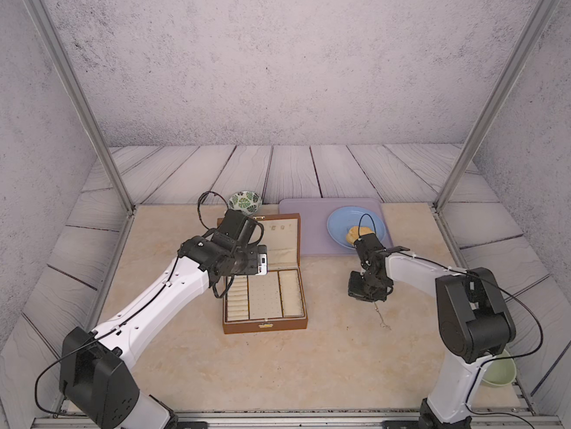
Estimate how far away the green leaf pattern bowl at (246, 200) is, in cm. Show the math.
Actual size ≈ 11.7 cm
Endpoints: (231, 194), (260, 206)
Size in the image = √((260 - 231)² + (206 - 194)²) = 31 px
Focal length ≈ 330 px
Distance = focal length · actual size / size in the image = 330 · 11.7 / 31 = 124.5 cm
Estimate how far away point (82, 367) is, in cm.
46.7
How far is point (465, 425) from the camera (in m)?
0.643
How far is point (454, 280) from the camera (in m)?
0.531
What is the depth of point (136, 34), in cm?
83.1
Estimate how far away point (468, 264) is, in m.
1.109
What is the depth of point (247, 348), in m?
0.891
